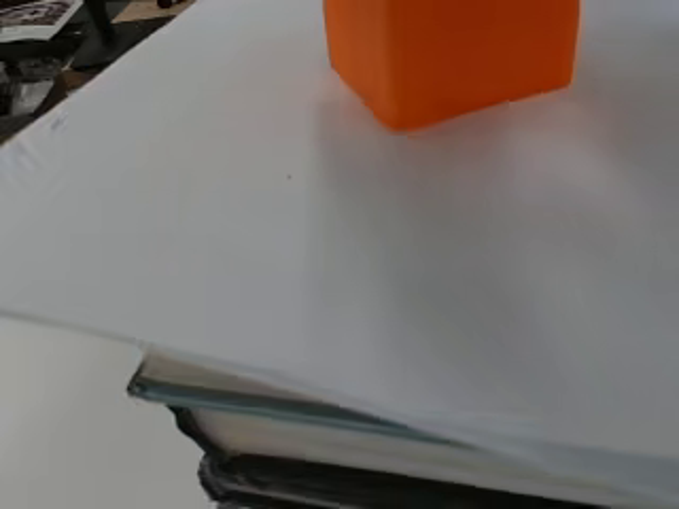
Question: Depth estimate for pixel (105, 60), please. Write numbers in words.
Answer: Nine hundred millimetres.

